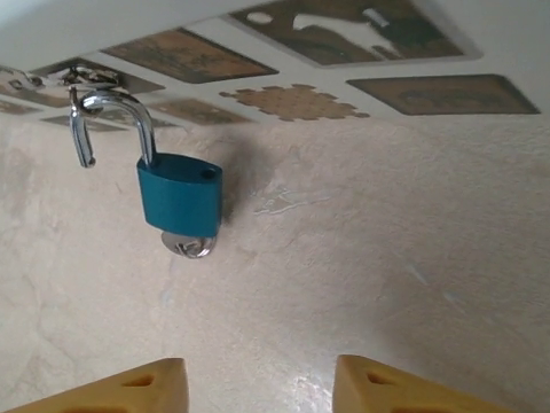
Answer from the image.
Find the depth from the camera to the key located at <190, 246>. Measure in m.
0.149 m.
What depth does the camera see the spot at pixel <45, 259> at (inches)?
9.4 in.
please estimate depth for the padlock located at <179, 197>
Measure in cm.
12.7 cm.
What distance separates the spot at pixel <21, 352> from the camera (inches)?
9.8 in.
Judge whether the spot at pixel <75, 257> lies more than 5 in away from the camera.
Yep.
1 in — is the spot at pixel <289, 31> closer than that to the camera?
Nope.
